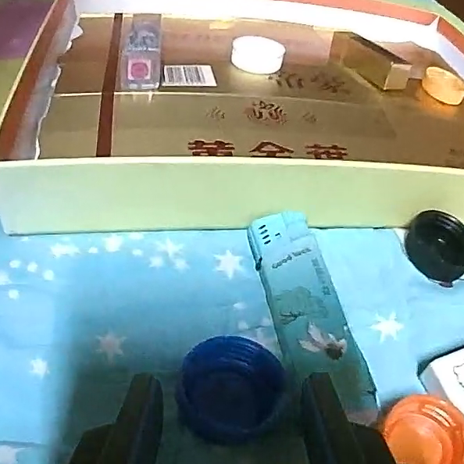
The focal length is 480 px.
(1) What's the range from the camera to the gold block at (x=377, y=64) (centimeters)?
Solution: 26.1 cm
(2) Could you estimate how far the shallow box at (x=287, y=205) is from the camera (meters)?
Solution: 0.174 m
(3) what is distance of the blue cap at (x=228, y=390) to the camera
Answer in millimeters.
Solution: 134 mm
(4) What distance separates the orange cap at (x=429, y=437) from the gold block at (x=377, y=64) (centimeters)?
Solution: 21.9 cm
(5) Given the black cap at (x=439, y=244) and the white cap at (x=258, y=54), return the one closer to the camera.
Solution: the black cap
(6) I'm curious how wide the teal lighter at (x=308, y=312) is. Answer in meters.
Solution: 0.023 m
